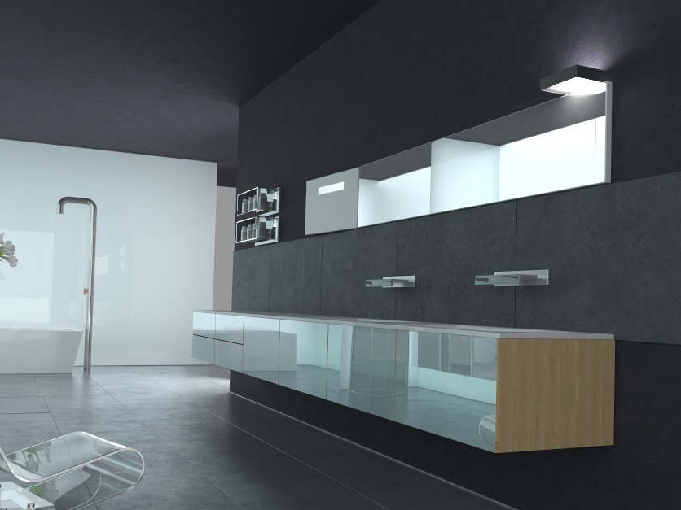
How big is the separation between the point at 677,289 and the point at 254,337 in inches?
152

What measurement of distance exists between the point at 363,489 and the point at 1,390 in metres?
6.06

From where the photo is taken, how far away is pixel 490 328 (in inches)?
175

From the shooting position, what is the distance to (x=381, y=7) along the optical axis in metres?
6.19

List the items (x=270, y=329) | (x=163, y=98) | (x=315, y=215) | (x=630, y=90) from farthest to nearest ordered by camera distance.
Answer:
1. (x=163, y=98)
2. (x=315, y=215)
3. (x=270, y=329)
4. (x=630, y=90)

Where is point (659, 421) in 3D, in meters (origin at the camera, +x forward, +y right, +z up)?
(3.44, 1.50, -0.79)

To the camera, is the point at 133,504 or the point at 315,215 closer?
the point at 133,504

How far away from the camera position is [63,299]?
12.1 meters

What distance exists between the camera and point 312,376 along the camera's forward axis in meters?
5.24

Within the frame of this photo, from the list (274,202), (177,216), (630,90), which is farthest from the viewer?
(177,216)

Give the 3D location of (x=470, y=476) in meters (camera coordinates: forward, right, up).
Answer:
(4.71, 0.85, -1.45)

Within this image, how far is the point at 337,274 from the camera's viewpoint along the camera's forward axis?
6.62 m

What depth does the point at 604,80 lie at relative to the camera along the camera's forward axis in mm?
3881

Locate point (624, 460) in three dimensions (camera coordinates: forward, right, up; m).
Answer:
(3.61, 1.41, -1.02)

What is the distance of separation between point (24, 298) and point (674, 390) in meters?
10.9

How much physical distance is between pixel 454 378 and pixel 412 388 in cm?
40

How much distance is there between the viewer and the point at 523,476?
14.0ft

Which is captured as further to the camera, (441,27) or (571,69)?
(441,27)

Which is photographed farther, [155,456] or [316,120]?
[316,120]

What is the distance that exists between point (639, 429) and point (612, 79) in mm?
1792

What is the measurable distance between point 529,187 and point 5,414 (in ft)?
18.4

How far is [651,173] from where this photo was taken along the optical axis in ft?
11.7

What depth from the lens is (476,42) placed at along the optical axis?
4.94m
